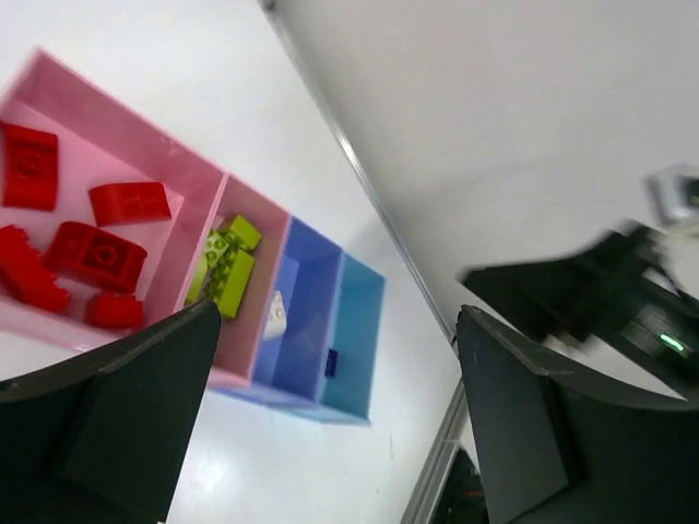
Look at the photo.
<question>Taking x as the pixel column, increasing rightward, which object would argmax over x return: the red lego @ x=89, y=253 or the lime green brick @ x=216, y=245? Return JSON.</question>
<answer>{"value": "the lime green brick"}</answer>
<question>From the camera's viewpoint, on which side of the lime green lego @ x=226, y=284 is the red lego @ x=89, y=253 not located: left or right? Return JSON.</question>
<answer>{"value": "right"}</answer>
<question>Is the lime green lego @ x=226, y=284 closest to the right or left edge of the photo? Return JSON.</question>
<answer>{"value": "left"}</answer>
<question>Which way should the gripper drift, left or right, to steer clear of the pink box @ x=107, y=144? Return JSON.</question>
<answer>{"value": "right"}</answer>
